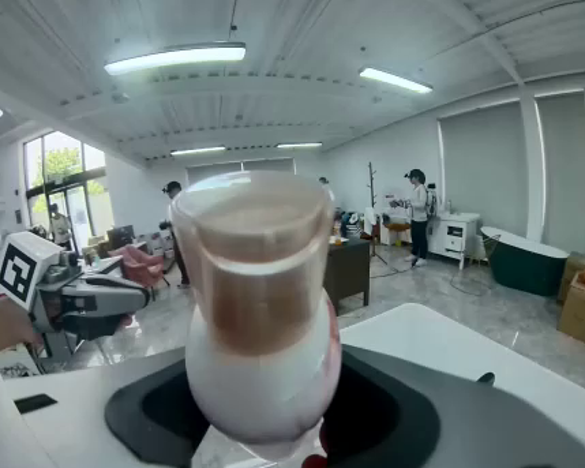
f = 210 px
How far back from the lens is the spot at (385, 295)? Roughly 2.494 m.
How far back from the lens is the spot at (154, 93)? Roughly 1.904 m.
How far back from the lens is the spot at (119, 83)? Roughly 1.577 m.
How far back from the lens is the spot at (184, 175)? Roughly 5.259 m.
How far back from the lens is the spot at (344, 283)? Roughly 2.111 m.
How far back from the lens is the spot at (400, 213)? Roughly 4.032 m.
